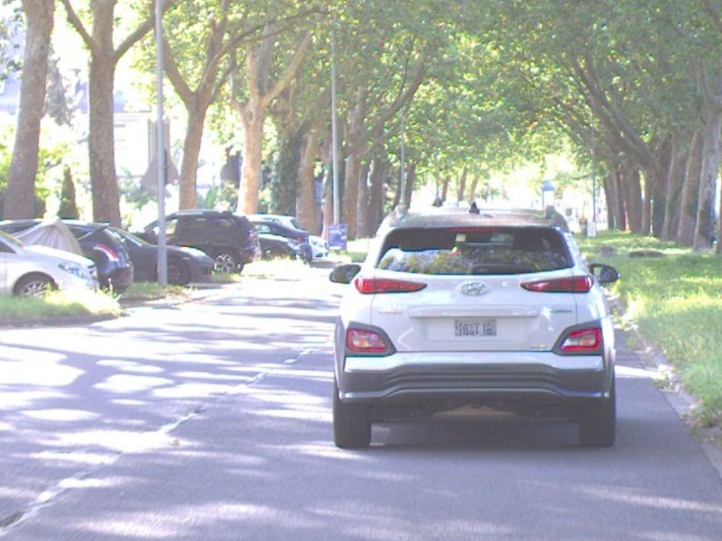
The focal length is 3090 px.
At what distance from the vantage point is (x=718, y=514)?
50.3 feet

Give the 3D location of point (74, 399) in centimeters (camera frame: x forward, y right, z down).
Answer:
(2470, -228, 102)

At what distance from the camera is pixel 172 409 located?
23.6 m

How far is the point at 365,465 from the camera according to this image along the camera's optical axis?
1812 centimetres

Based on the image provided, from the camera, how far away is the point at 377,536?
14.0 metres

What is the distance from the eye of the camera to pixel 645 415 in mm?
22634

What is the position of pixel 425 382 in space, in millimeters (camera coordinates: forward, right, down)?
(18796, 394, 680)

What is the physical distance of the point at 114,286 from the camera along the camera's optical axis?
152 ft

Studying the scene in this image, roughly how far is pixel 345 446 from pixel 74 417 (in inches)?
132

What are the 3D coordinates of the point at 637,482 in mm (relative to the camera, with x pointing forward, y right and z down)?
(16906, 1515, 1156)

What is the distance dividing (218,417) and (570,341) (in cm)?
450

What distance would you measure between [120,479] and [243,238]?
59801 mm

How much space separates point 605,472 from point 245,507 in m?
3.28

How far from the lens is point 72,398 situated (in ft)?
80.8

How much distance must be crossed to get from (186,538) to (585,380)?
5008 mm

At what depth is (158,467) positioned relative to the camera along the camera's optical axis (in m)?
18.1

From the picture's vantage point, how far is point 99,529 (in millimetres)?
14557
